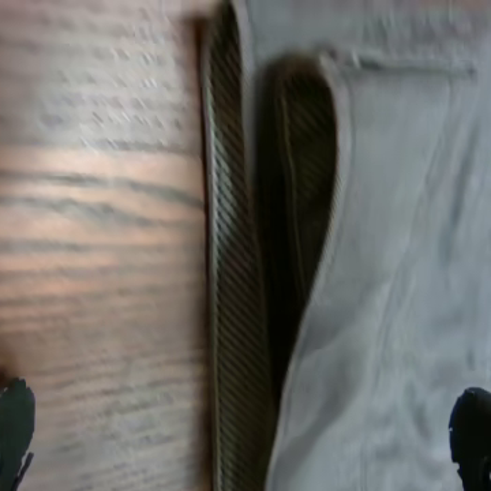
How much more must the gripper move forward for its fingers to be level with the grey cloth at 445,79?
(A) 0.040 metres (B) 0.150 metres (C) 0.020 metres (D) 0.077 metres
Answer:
A
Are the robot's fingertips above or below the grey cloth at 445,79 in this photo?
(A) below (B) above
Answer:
A
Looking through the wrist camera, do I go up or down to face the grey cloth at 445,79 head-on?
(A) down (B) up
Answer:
B
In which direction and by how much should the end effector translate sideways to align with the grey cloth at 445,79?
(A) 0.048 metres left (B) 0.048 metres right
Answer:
B
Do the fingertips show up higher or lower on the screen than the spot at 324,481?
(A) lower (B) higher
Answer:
B
